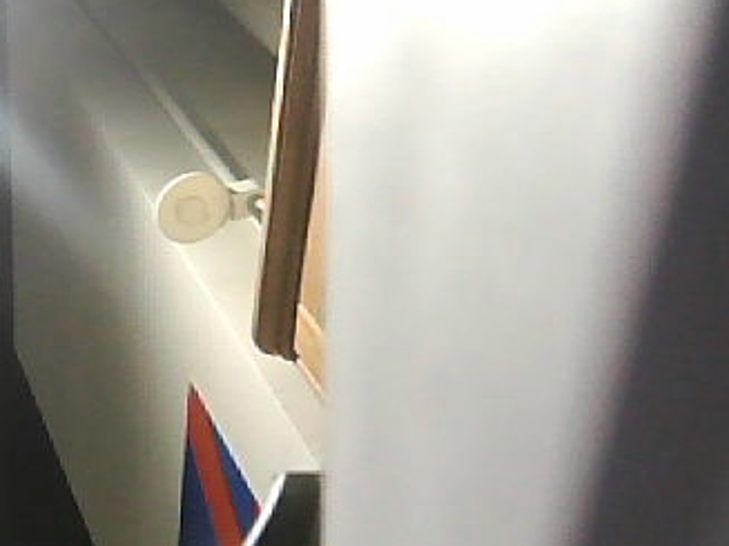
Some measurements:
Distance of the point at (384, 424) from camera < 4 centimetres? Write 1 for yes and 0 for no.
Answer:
0
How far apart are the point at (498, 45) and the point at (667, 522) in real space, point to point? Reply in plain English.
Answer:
That's roughly 2.1 centimetres.
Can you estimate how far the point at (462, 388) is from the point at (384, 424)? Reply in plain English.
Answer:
Approximately 0.8 centimetres.
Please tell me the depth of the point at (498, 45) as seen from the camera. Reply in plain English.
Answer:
I'd estimate 4.7 centimetres.
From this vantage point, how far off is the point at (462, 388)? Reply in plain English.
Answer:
The depth is 5.2 centimetres.
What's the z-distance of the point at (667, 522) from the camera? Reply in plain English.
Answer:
About 4.7 centimetres from the camera.
